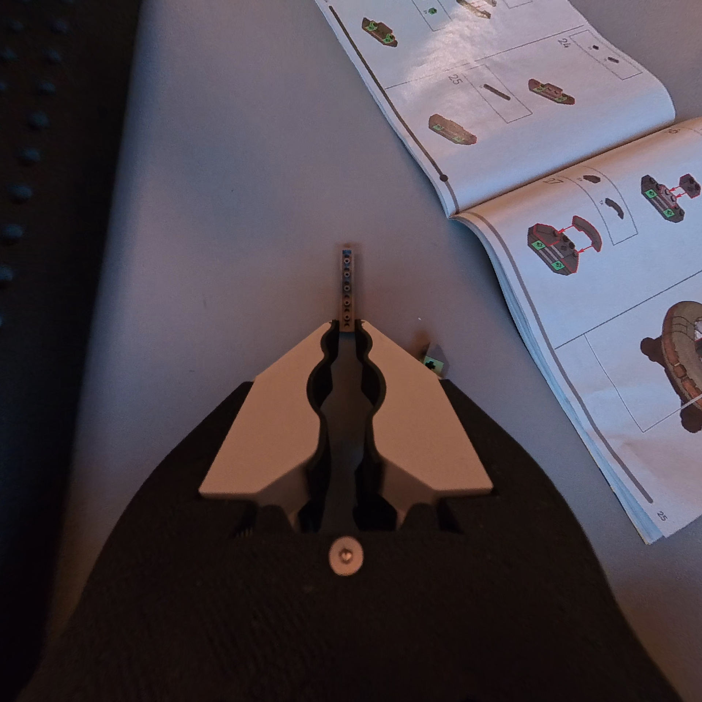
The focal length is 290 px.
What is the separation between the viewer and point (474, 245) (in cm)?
17.1

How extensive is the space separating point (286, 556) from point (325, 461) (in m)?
0.03

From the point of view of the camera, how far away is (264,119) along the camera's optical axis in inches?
7.19

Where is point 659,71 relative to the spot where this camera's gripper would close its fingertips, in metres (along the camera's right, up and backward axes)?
(0.221, 0.186, -0.056)

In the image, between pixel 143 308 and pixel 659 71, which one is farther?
pixel 659 71

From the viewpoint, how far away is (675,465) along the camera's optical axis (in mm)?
145

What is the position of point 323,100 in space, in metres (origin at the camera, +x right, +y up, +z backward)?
(-0.018, 0.160, -0.188)

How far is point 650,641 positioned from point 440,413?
0.16 metres

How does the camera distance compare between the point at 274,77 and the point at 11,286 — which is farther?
the point at 274,77

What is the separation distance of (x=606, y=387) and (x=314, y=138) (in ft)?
0.71

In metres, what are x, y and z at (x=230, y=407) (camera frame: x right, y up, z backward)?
(-0.035, -0.017, -0.086)

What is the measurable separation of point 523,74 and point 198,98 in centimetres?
21.4

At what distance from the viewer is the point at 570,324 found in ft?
0.51

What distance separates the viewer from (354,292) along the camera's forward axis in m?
0.16

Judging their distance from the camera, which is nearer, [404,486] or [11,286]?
[404,486]

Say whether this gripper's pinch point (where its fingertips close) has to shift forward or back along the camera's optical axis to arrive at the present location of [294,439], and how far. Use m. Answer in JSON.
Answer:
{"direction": "back", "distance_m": 0.077}

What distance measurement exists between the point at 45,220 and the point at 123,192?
42 mm

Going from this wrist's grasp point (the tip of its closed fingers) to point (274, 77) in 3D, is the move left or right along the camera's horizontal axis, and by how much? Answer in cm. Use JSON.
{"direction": "left", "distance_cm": 4.8}

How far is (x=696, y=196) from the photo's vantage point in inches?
6.63

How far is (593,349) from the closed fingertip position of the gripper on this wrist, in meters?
0.13

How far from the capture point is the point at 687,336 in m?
0.16

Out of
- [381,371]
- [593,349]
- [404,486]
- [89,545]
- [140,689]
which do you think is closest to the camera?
[140,689]

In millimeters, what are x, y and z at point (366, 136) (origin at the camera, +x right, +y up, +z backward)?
(10, 134, -184)

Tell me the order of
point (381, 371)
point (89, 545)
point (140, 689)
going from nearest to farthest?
point (140, 689) < point (381, 371) < point (89, 545)

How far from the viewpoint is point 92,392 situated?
0.14m

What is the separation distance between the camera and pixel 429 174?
17.5cm

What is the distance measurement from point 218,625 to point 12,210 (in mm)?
198
